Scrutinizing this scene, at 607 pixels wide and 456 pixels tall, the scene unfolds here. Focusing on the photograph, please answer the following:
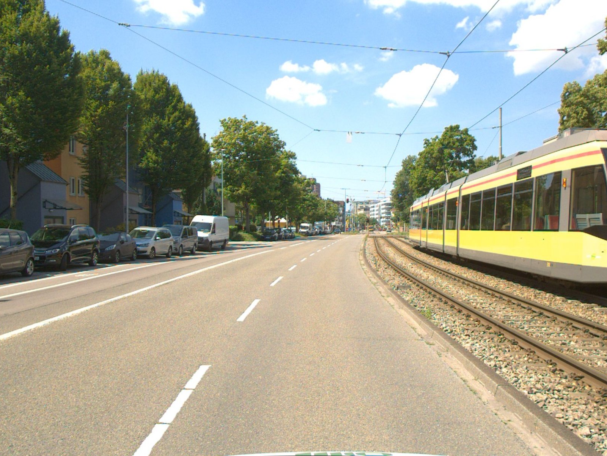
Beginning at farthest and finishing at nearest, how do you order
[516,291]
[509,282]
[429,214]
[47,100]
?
[429,214]
[47,100]
[509,282]
[516,291]

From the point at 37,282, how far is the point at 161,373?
14.7m

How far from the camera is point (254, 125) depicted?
76318 mm

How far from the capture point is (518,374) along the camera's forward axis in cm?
641

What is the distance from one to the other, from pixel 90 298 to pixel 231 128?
6572 cm

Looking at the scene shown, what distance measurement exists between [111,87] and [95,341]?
33.7m

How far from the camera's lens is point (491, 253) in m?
18.9

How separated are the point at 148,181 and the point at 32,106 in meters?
21.6

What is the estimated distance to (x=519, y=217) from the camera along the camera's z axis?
16.3 m

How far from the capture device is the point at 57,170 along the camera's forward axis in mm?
40471

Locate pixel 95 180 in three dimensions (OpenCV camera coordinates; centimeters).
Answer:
(-1367, -296, 4033)

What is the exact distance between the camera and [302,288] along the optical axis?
607 inches

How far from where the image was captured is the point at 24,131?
28497 mm

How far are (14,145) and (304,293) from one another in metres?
20.5

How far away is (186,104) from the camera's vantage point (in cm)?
5205

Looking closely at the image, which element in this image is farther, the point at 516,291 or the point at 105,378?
the point at 516,291

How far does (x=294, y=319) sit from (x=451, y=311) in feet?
10.2

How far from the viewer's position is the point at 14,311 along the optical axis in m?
11.2

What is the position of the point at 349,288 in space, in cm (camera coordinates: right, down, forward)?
(118, 145, 1549)

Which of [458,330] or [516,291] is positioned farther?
[516,291]

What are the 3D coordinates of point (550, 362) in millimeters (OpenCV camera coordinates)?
(2870, 1485, 7089)

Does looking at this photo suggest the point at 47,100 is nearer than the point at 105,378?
No

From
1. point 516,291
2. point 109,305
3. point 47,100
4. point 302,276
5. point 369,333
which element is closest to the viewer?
point 369,333
